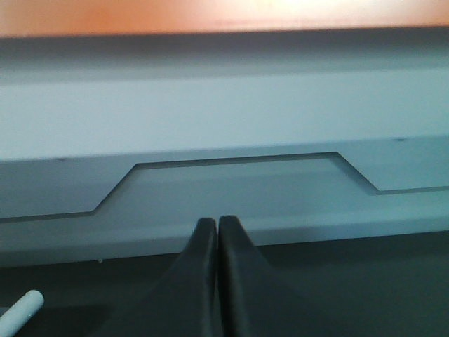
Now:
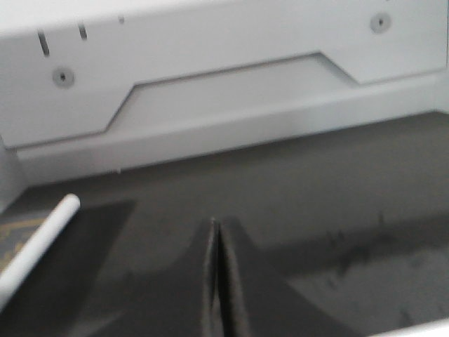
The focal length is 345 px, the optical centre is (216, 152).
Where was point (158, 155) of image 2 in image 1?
[148, 246]
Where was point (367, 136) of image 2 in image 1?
[390, 252]
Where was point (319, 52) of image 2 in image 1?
[336, 151]
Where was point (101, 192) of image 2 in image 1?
[74, 286]
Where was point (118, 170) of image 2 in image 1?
[100, 260]
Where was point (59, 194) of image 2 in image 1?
[25, 282]
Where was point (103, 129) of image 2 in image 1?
[92, 210]
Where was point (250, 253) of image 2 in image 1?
on the gripper
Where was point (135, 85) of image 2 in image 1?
[136, 163]
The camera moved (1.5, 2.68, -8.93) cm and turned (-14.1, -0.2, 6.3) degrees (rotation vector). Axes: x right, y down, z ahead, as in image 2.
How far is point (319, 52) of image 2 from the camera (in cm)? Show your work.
Same point in image 1: (336, 151)
Lens distortion: small
Corrected for the turn = (336, 151) rotated by (14.1, 0.2, -6.3) degrees = (336, 50)
Parallax in x = 336 - 319 = 17 px
Pixels from centre = 336 - 216 = 120 px
Depth = (focal length · move right - pixels from centre · move ahead) / parallax = (345 · 1.5 - 120 · (-8.93)) / 17 = (517.5 - (-1071.6)) / 17 = 1589.1 / 17 = 93.5 cm
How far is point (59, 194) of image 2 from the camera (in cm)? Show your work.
Same point in image 1: (25, 282)
Lens distortion: small
Corrected for the turn = (25, 282) rotated by (14.1, 0.2, -6.3) degrees = (49, 210)
Parallax in y = 210 - 194 = 16 px
Pixels from centre = 210 - 152 = 58 px
Depth = (focal length · move down - pixels from centre · move ahead) / parallax = (345 · 2.68 - 58 · (-8.93)) / 16 = (924.6 - (-517.94)) / 16 = 1442.54 / 16 = 90.2 cm
